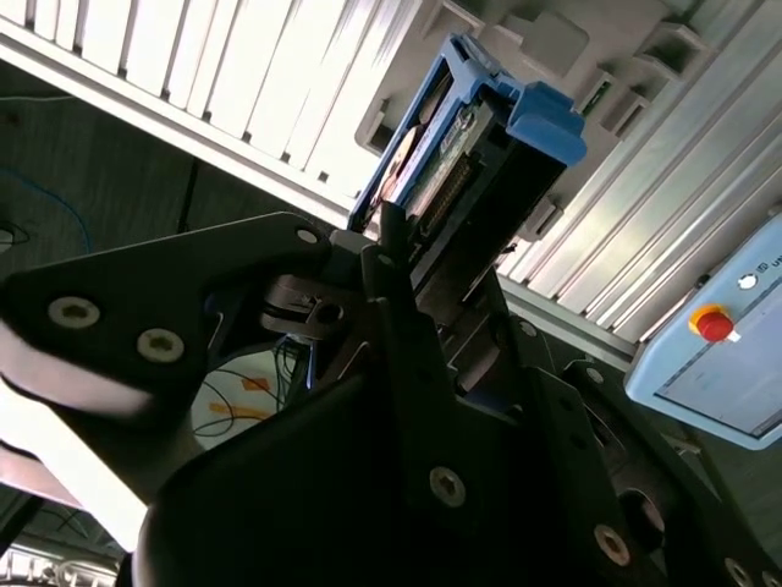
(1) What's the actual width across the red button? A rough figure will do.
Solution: That'd be about 34mm.
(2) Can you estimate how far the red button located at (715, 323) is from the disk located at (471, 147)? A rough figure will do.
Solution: 452mm
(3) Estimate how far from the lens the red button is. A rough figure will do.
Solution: 465mm or so.
